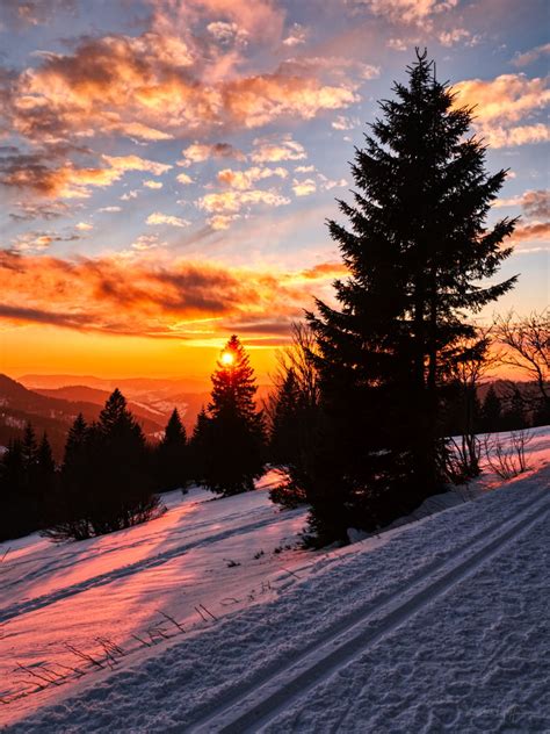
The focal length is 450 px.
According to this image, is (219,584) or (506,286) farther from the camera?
(506,286)

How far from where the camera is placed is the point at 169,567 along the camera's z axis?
1109 cm

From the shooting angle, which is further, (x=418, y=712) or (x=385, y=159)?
(x=385, y=159)

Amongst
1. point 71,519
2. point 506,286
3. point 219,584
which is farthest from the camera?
point 71,519

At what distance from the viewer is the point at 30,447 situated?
6975 cm

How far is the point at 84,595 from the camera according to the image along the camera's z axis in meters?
10.0

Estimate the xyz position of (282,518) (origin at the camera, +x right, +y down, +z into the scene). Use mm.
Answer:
(262, 5264, 15789)

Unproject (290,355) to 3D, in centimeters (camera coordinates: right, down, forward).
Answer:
(78, -55, 2267)

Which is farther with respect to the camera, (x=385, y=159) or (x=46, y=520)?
(x=46, y=520)

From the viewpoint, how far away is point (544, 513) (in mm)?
7387

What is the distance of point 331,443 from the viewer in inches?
427

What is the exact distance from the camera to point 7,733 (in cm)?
325

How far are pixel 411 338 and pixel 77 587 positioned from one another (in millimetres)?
10346

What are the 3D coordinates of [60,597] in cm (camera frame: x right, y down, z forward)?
(-504, 542, 1070)

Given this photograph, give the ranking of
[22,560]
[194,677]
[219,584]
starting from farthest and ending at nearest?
[22,560] > [219,584] > [194,677]

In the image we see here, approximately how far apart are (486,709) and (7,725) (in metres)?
3.43

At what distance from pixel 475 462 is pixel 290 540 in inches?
246

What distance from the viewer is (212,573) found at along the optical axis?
9641mm

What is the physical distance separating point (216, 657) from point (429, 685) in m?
1.78

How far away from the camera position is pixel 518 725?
112 inches

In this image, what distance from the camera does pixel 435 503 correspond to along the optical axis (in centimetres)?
1066

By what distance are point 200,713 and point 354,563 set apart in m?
3.28

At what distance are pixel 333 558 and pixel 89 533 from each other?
975 inches
